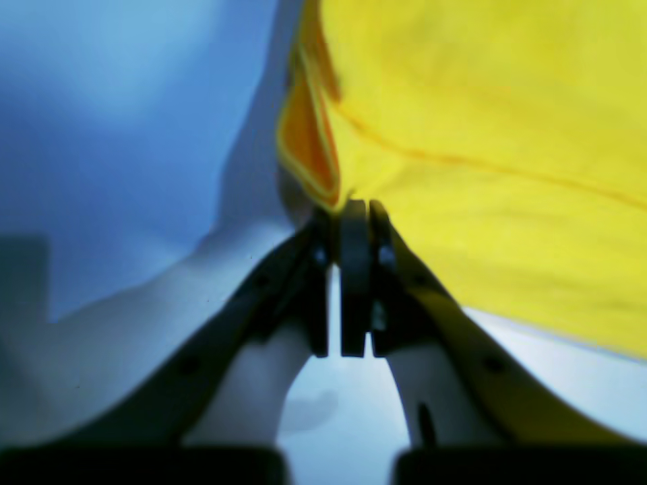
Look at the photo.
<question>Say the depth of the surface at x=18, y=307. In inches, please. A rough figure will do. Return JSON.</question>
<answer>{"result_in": 5}</answer>
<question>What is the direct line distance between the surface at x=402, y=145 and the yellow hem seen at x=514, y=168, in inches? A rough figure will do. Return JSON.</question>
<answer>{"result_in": 2}</answer>
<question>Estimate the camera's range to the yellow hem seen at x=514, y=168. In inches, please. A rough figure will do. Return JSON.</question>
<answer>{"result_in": 6}</answer>
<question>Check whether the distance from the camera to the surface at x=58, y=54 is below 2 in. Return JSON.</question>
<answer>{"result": false}</answer>
